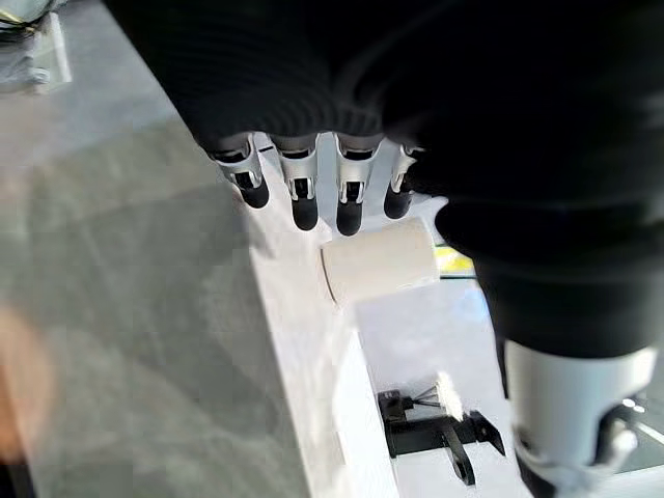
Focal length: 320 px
How far does the camera sit from pixel (201, 213)? No need to be exact. Answer in a sentence. -> It's 0.18 m away.
Pixel (573, 377) is how far from the camera? No need to be exact. Tell me briefly. -> 0.07 m, roughly.
From where this photo was taken, how far away is pixel (647, 338)? No need to be exact. Tell me briefly. -> Around 0.06 m.
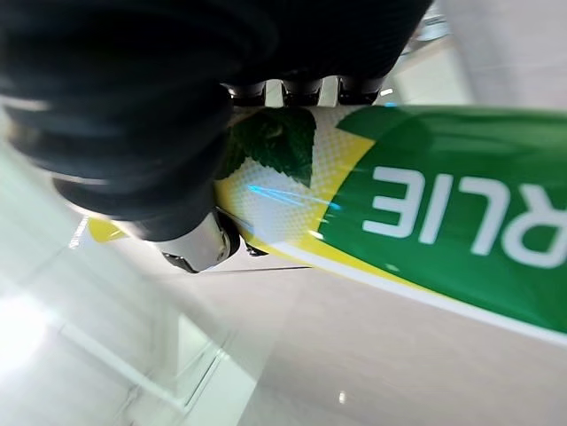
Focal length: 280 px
How far does the camera sit from pixel (530, 247)? No need to be exact. Answer in a sentence. -> It's 0.07 m away.
Pixel (293, 157) is how far from the camera? No need to be exact. Tell me briefly. -> 0.10 m, roughly.
From where this photo was taken, how far away is pixel (248, 163)? No need to be exact. Tell me briefly. -> Around 0.10 m.
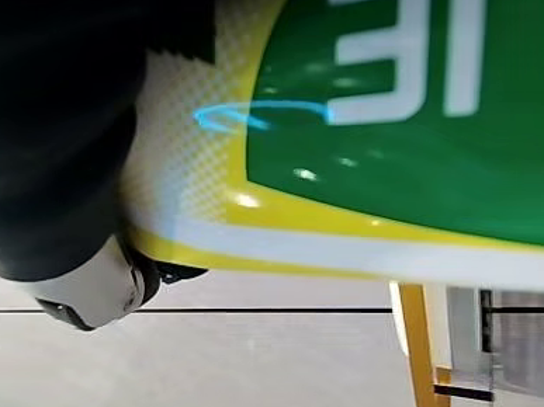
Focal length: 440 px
How far does the camera sit from pixel (189, 141)? No need to be exact. Answer in a sentence. -> It's 0.09 m away.
Pixel (532, 90) is how far from the camera? No need to be exact. Tell me briefly. -> 0.07 m, roughly.
From where this photo was taken, how far away is pixel (312, 180)? No need to be exact. Tell me briefly. -> Around 0.08 m.
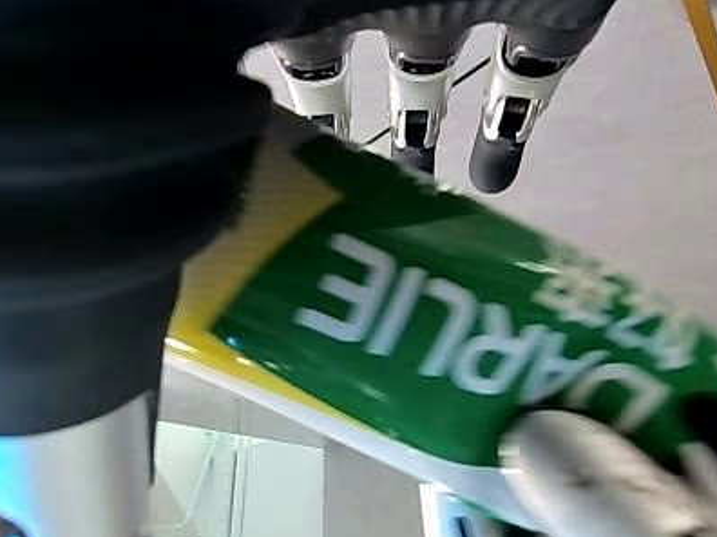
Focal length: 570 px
How far does the camera sit from pixel (393, 420)? No need to be exact. Answer in a sentence. -> It's 0.11 m away.
Pixel (105, 140) is how far from the camera? No need to be exact. Tell me briefly. -> 0.05 m, roughly.
From where this photo was taken, how far away is pixel (578, 357)? No need to be exact. Tell me briefly. -> Around 0.11 m.
